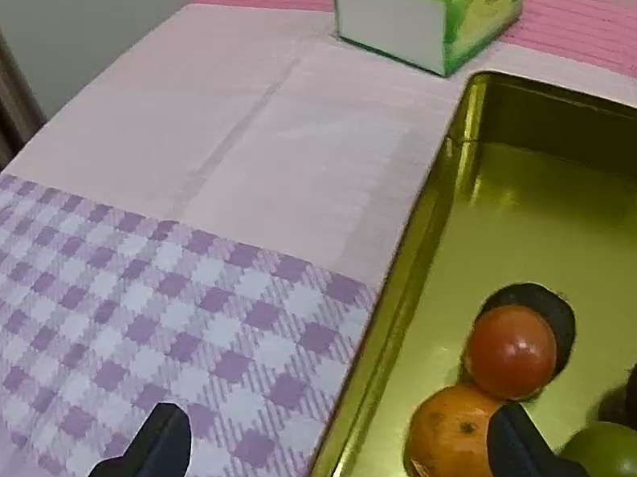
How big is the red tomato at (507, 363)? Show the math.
True size ≈ 2.9 cm
Opposite edges: (495, 394), (529, 309)
Apparent size = √((529 − 495)² + (394 − 309)²) = 92 px
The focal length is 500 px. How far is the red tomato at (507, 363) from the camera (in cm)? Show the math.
Distance from the camera = focal length × true size / apparent size = 500 × 2.9 / 92 = 15.8 cm
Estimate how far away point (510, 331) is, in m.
0.149
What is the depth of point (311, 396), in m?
0.192
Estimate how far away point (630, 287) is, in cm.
20.7
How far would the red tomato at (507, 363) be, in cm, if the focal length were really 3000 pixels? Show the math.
Distance from the camera = focal length × true size / apparent size = 3000 × 2.9 / 92 = 94.6 cm
